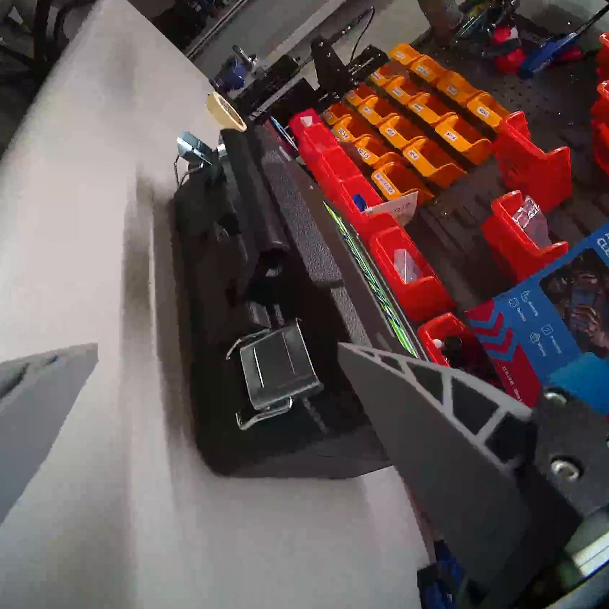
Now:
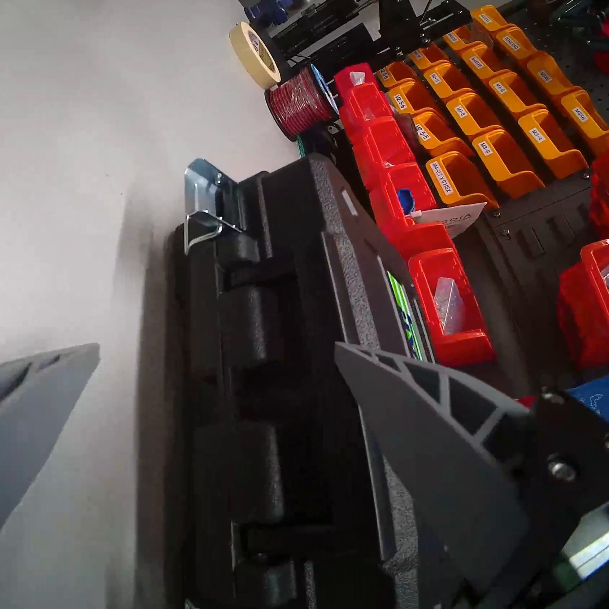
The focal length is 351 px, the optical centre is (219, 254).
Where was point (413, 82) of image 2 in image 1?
[351, 116]
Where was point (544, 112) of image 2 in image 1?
[455, 117]
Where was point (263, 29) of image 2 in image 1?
[227, 94]
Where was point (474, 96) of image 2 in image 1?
[399, 118]
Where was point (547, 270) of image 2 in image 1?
[481, 233]
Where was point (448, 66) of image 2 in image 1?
[376, 99]
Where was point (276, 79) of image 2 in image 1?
[243, 129]
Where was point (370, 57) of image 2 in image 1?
[314, 103]
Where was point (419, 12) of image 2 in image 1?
[346, 62]
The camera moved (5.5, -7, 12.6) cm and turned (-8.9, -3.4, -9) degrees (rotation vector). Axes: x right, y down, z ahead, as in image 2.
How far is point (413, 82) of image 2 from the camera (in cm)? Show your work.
Same point in image 1: (351, 116)
Lens distortion: too large to triangulate
Estimated depth ≈ 62.1 cm
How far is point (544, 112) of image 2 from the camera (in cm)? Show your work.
Same point in image 1: (455, 117)
Lens distortion: too large to triangulate
Estimated depth ≈ 43.0 cm
